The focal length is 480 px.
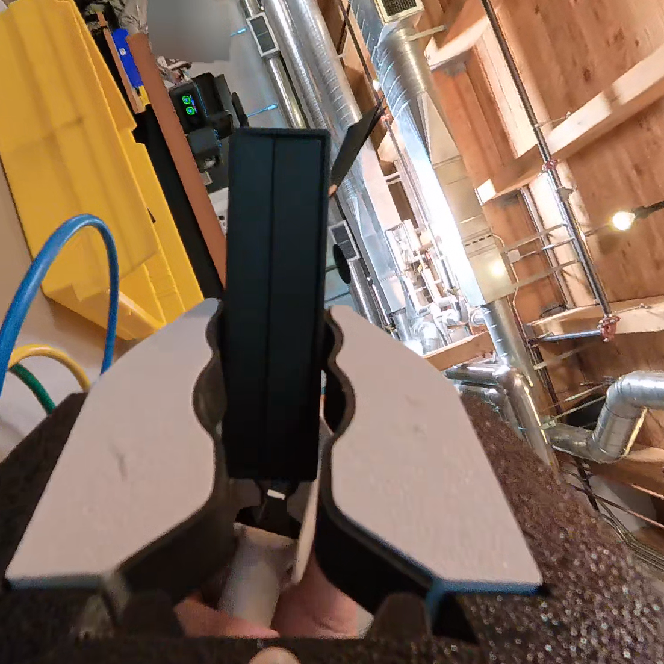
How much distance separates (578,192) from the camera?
3836 millimetres

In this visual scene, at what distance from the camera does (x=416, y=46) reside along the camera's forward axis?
3876mm

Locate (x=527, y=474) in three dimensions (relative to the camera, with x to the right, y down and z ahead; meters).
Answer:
(0.030, 0.023, 0.080)

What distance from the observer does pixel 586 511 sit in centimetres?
7.5

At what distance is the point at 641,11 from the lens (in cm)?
290.7

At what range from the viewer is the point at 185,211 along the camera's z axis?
30.36 inches

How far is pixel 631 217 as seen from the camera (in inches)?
124.99

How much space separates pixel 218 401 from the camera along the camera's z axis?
4.06 inches

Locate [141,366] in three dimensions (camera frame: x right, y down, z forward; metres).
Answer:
(-0.040, 0.007, 0.096)

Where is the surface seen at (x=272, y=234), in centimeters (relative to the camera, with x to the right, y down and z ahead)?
(-1.5, -2.2, 11.1)

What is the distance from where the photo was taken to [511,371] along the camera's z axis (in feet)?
12.290

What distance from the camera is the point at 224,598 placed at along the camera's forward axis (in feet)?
0.679
